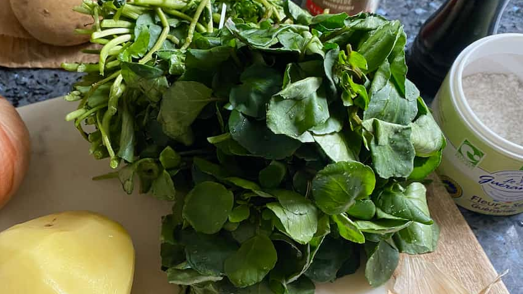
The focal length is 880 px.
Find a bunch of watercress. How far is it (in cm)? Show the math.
Position in the image: (259, 136)
Edge pixels: (84, 2), (425, 252)
Apparent size = √((425 - 84)² + (252 - 2)²) = 423 px
True size ≈ 18.2 cm
Depth = focal length × true size / apparent size = 880 × 18.2 / 423 = 37.9 cm
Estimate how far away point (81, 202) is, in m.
0.444
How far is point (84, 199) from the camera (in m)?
0.445
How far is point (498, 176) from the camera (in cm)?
42.3
